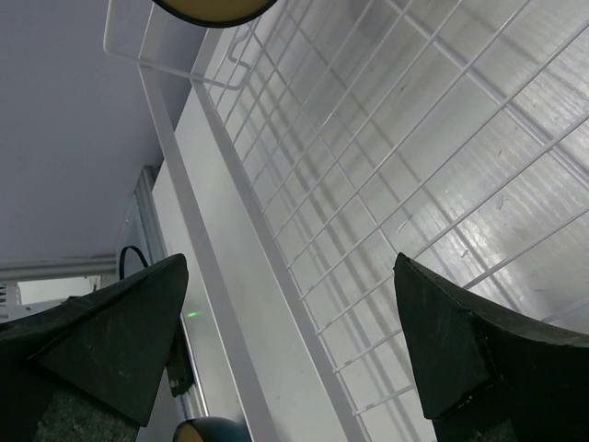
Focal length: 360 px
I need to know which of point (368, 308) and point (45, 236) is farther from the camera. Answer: point (45, 236)
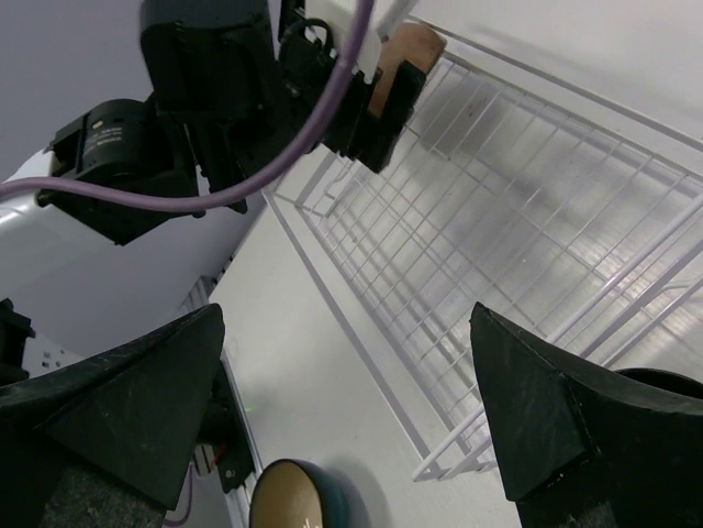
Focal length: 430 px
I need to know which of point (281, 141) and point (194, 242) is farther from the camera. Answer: point (194, 242)
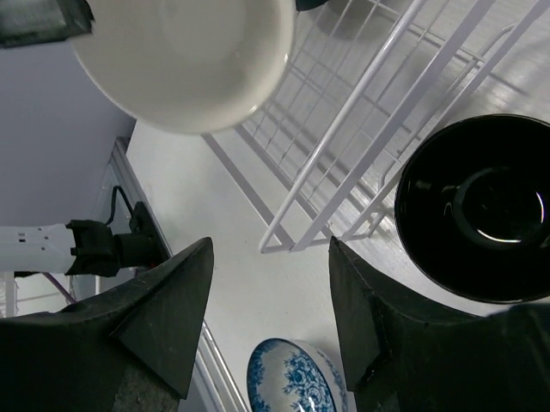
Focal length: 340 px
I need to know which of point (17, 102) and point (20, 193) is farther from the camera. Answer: point (20, 193)
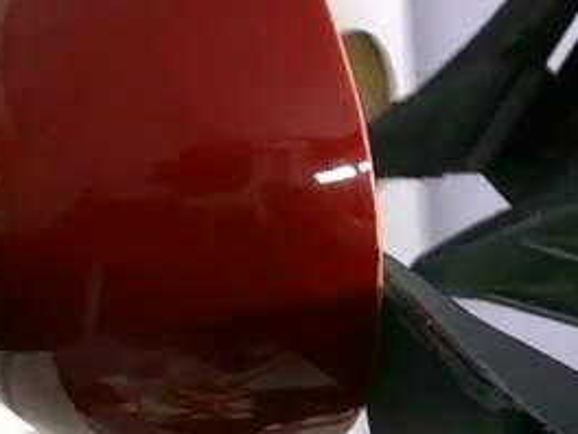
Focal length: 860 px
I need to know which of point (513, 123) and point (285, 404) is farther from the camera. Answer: point (513, 123)
